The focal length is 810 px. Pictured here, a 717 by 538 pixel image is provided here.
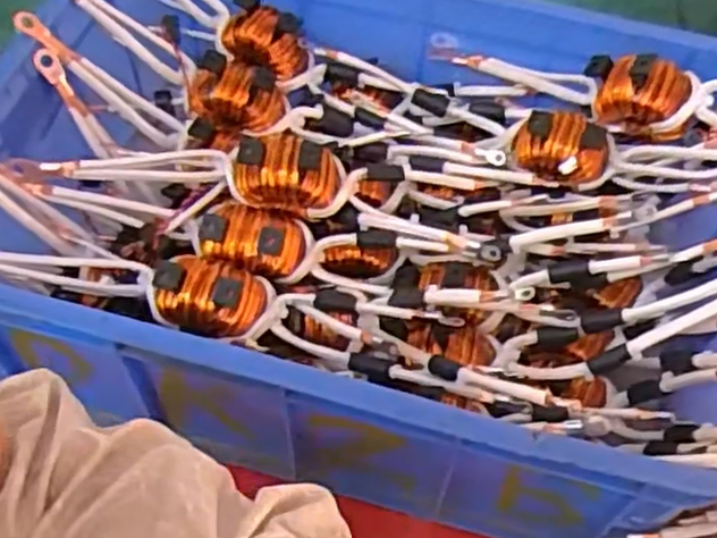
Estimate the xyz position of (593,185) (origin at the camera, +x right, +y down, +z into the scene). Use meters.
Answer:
(0.206, -0.073, 0.703)

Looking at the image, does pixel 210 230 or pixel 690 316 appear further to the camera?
pixel 210 230

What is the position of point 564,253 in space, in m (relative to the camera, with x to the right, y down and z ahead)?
(0.173, -0.013, 0.672)

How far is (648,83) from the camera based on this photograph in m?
0.666

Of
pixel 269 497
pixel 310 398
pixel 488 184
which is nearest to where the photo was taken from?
pixel 269 497

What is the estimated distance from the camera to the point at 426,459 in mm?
579

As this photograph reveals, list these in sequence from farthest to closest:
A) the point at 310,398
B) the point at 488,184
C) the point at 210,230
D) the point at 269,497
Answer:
1. the point at 488,184
2. the point at 210,230
3. the point at 310,398
4. the point at 269,497

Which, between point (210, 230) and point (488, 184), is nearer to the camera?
point (210, 230)

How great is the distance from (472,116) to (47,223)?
0.376m

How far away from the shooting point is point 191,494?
364mm

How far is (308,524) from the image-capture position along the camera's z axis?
360mm

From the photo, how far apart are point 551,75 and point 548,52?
0.074 feet

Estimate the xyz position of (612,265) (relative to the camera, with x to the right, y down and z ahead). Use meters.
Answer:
(0.200, -0.003, 0.631)

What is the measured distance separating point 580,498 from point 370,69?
0.430m

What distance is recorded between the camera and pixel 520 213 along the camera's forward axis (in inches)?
27.19

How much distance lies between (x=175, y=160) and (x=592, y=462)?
0.387m

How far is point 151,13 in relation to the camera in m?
0.802

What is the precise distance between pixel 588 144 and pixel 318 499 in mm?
427

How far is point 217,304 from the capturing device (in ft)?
1.973

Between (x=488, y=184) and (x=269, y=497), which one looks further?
(x=488, y=184)

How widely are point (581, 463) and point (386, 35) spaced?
1.540 ft

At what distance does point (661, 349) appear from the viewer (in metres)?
0.588

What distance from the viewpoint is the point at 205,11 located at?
786mm
